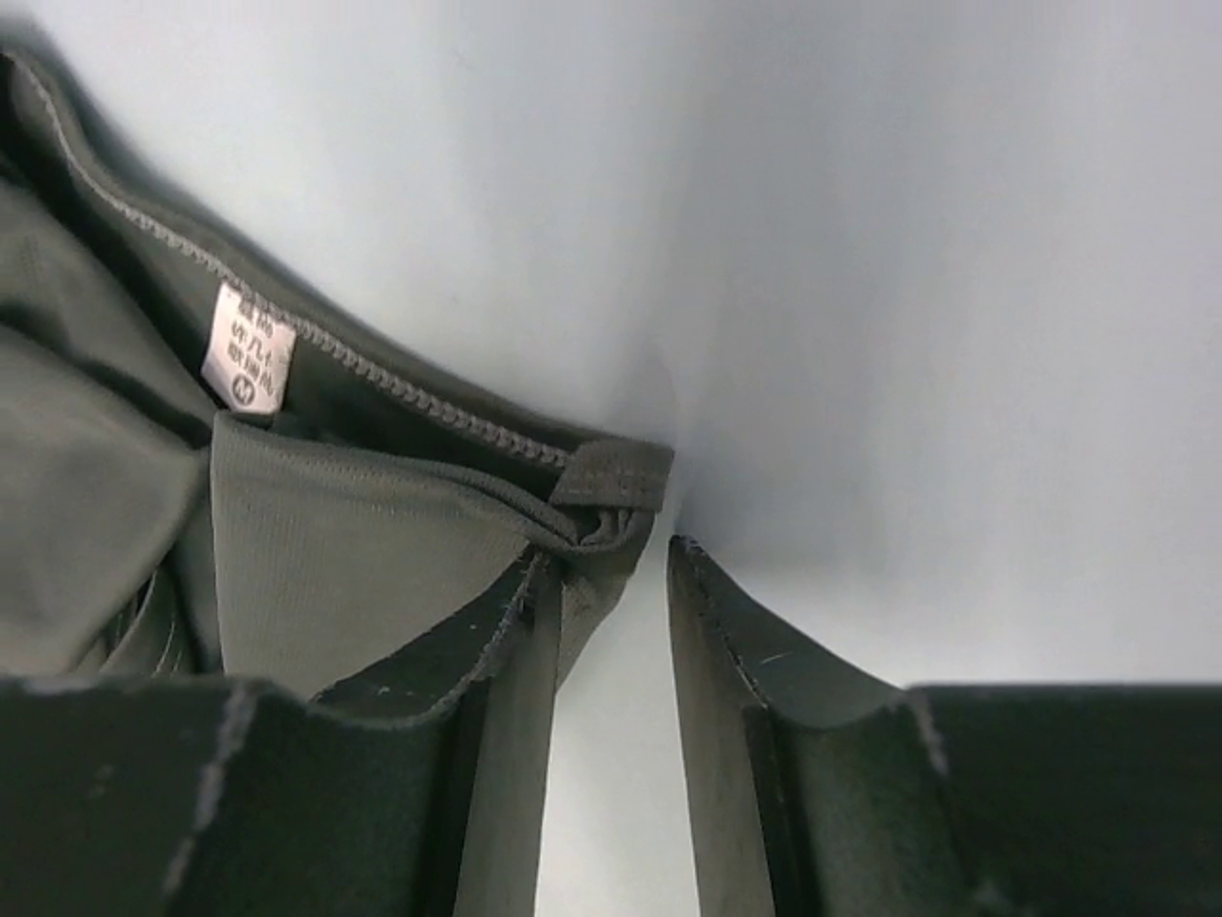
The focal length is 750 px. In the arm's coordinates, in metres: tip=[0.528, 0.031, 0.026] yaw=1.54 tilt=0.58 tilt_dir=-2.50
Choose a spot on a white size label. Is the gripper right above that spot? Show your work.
White size label: pixel (249, 358)
Where the gripper would land: (613, 548)
Error right in the image ≈ -0.090 m
Error up in the image ≈ 0.029 m
Image right, in the arm's axes = (cos(yaw), sin(yaw)) = (cos(1.54), sin(1.54)) = (0.031, 1.000)
Image up, in the arm's axes = (-sin(yaw), cos(yaw)) = (-1.000, 0.031)
Move = error right · image right + error up · image up = -0.090 · (0.031, 1.000) + 0.029 · (-1.000, 0.031) = (-0.032, -0.089) m
Target = tip + move = (0.528, 0.031) + (-0.032, -0.089) = (0.496, -0.058) m
Distance to move = √((-0.032)² + (-0.089)²) = 0.095 m
Lined up (within 0.02 m)? 0.095 ≥ 0.02, so no
